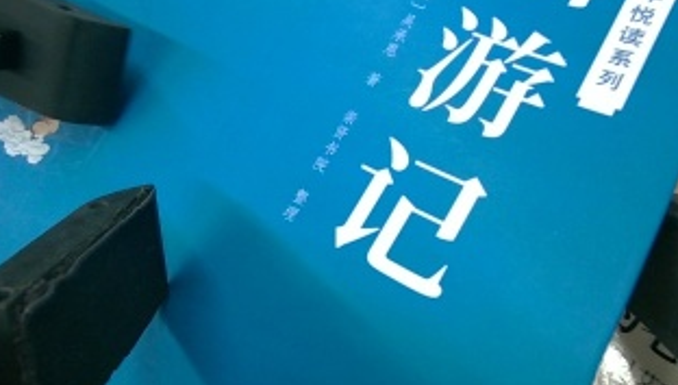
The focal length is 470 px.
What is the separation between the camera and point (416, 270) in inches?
2.97

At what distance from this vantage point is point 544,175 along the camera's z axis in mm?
73

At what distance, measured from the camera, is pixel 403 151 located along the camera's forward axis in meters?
0.081

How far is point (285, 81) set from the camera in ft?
0.299

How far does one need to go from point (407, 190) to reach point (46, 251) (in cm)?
5.3

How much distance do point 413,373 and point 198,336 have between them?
0.122 ft

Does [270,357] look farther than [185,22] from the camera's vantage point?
No

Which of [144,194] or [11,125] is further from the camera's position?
[11,125]

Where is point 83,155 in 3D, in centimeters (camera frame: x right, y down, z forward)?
(-5.3, -0.8, 10.0)

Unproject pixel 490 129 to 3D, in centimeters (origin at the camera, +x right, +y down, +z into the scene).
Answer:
(2.5, -1.1, 7.8)

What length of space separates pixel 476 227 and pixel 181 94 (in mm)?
63

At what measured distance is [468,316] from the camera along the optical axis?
0.235 feet

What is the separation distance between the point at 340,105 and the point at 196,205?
0.108ft

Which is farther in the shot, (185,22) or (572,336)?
(185,22)

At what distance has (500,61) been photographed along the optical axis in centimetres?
8.1

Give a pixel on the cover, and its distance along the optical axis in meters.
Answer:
(381, 129), 0.083 meters

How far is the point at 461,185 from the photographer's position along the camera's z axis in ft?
0.252

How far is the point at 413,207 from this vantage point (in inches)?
3.08
